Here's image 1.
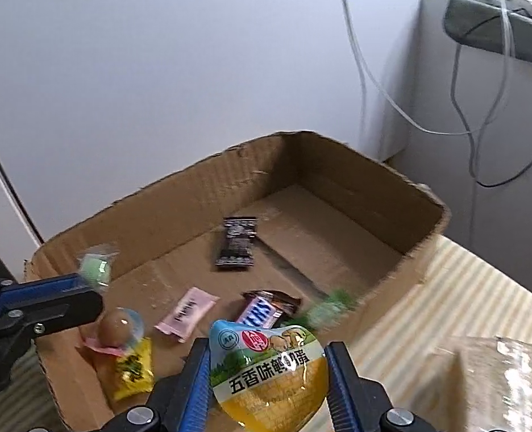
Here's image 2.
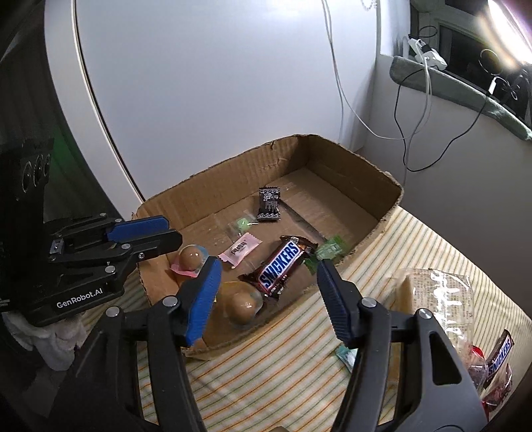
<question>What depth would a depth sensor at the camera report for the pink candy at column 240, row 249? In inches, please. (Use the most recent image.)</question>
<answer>8.5 in</answer>
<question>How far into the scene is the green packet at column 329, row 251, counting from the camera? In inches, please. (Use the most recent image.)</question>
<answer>8.1 in</answer>
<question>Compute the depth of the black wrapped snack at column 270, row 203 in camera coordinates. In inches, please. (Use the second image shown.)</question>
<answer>10.1 in</answer>
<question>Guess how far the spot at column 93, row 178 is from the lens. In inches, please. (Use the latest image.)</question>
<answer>7.3 in</answer>
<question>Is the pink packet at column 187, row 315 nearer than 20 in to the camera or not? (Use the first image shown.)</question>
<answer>Yes</answer>
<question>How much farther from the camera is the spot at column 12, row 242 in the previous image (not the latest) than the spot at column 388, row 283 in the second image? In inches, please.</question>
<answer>2.6 in</answer>
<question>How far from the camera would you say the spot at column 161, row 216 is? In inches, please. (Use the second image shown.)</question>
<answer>6.5 in</answer>
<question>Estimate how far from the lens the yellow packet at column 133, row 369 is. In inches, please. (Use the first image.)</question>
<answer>7.5 in</answer>
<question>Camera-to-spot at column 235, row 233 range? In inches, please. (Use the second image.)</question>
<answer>9.4 in</answer>
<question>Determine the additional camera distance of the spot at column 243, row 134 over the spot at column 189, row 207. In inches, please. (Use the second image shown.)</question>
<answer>3.0 in</answer>
